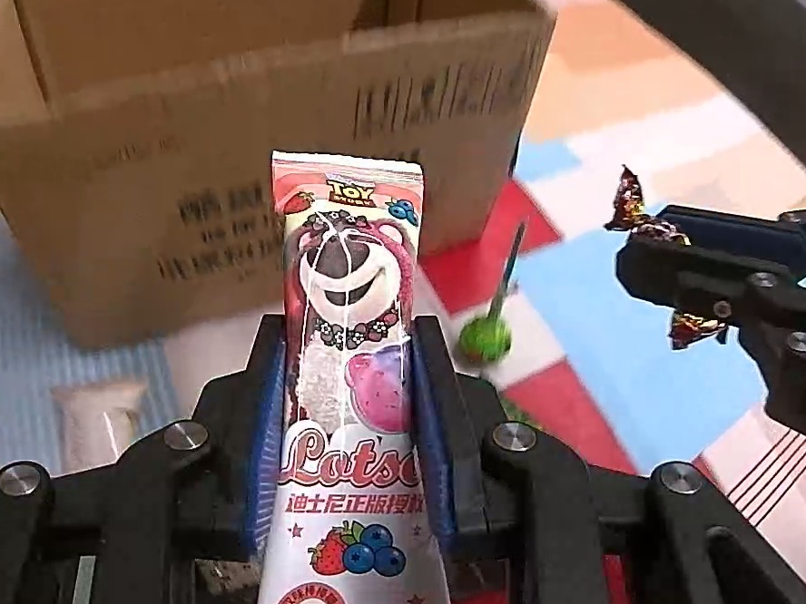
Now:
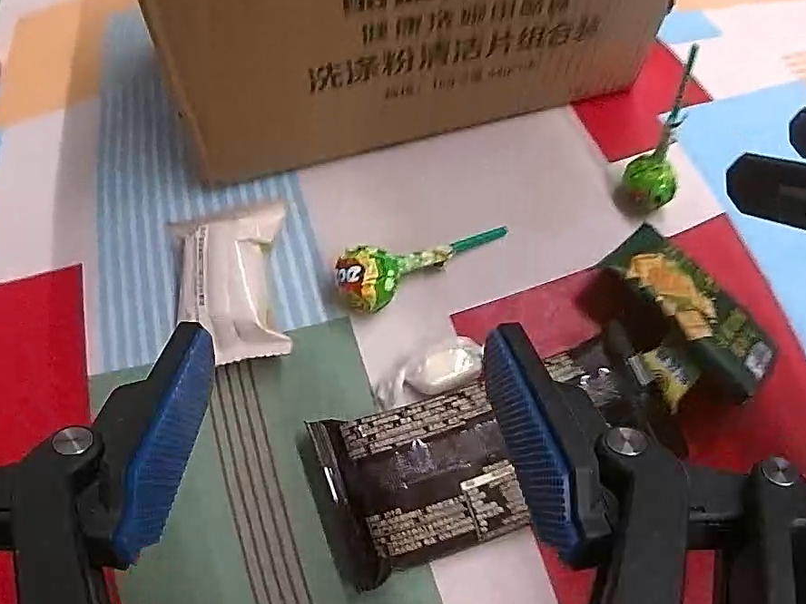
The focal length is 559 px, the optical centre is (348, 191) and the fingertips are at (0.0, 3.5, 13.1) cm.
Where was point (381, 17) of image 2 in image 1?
[217, 223]
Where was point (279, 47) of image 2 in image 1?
[127, 252]
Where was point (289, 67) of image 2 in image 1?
[139, 265]
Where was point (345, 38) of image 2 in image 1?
[186, 240]
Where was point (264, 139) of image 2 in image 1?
[124, 318]
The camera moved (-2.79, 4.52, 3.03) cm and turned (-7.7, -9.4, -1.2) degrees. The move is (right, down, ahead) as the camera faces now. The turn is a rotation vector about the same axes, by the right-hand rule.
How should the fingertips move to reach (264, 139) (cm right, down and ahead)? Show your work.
In image 1: (124, 318)
Lens distortion: too large to triangulate
Depth by eye ≈ 23.2 cm
Right of the camera = (x - centre x) * depth / focal length = (264 - 348) * 23.2 / 559 = -3.5 cm
Down from the camera = (y - centre y) * depth / focal length = (139 - 191) * 23.2 / 559 = -2.2 cm
Offset = (right, down, depth) - fingertips = (-3.5, -2.2, 23.2) - (0.0, 3.5, 13.1) = (-3.5, -5.7, 10.1) cm
Between the fingers? no
